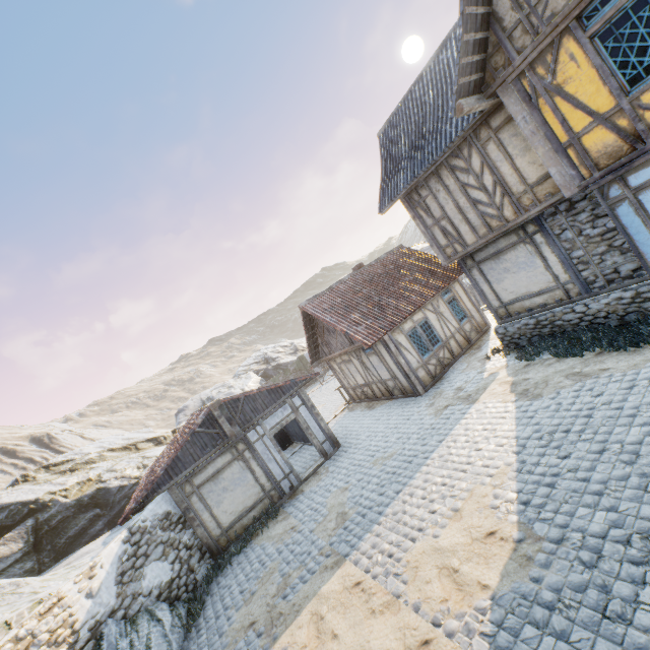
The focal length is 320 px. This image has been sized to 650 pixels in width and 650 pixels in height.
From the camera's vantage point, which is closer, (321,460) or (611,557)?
(611,557)

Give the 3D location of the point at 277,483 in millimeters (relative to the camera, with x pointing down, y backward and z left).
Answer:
(5953, -12172, 1769)

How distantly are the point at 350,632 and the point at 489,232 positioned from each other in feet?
34.6

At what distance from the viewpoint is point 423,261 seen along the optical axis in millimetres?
17266

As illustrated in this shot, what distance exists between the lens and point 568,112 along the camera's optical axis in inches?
270

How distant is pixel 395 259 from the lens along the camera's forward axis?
17812 millimetres

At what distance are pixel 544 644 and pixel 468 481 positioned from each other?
3.35 meters

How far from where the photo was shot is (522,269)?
417 inches

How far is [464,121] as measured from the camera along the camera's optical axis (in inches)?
349

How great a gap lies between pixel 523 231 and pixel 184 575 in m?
14.7

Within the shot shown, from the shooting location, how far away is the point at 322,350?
1739 centimetres

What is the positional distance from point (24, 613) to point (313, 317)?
42.3 ft

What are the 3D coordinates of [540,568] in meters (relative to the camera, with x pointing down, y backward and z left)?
(3.54, -4.73, -3.14)

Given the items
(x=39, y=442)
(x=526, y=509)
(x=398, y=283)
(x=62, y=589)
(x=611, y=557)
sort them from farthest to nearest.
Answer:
(x=39, y=442), (x=398, y=283), (x=62, y=589), (x=526, y=509), (x=611, y=557)

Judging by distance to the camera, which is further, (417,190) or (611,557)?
(417,190)

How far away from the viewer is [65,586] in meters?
7.54

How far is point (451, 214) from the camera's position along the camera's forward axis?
1084 cm

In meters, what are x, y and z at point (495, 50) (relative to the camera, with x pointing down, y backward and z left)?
(-6.08, -7.20, -3.77)

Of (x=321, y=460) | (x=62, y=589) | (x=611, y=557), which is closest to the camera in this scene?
(x=611, y=557)

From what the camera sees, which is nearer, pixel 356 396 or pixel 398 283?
pixel 398 283

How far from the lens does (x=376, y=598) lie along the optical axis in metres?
5.93

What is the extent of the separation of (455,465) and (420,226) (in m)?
8.13

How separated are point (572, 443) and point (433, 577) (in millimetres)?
3740
